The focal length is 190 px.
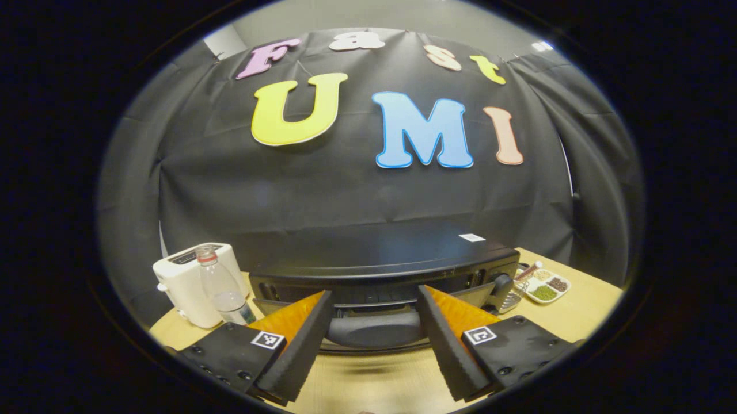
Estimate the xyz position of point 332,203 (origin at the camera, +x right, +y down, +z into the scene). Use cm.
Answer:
(-10.5, -2.5, 52.4)

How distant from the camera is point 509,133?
22.59 inches

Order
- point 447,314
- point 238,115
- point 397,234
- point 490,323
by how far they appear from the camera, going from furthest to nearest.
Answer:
point 238,115 → point 397,234 → point 447,314 → point 490,323

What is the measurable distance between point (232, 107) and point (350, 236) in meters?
0.721

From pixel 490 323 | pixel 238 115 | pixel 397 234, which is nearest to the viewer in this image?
pixel 490 323

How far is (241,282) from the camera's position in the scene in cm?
37.9

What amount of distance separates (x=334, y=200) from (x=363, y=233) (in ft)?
0.717

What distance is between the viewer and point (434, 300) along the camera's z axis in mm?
115

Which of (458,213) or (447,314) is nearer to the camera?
(447,314)

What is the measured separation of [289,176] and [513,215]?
0.865m

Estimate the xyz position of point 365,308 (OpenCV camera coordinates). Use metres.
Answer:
(-0.003, 0.111, 0.161)

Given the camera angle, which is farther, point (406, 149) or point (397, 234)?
point (406, 149)

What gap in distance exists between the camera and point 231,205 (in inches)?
18.82

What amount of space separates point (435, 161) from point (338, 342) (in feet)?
1.900

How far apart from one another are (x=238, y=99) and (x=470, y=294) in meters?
0.900

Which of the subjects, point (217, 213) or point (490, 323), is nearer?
point (490, 323)

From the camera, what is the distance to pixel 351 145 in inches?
20.30

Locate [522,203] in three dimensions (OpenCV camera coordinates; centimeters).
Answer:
(68.6, -3.8, 61.1)

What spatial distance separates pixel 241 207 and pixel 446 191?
663 mm

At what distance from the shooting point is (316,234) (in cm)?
34.1

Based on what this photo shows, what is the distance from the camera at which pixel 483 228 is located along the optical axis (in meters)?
0.589

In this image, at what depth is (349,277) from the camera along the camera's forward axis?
176 millimetres

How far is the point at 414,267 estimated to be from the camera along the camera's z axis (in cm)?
18.7
